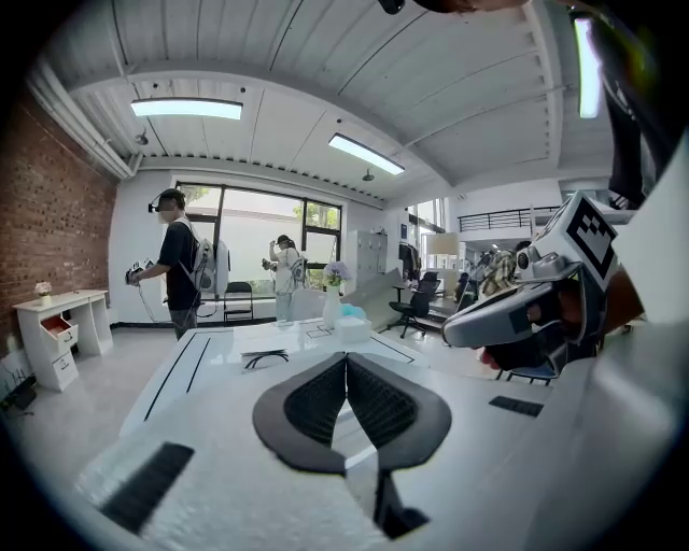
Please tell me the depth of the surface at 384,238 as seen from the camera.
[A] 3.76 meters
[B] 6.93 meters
[A] 3.76 meters
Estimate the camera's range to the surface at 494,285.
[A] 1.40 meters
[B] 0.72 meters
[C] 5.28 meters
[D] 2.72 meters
[A] 1.40 meters
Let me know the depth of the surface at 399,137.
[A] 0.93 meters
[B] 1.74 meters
[B] 1.74 meters
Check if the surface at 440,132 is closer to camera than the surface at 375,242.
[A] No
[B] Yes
[B] Yes
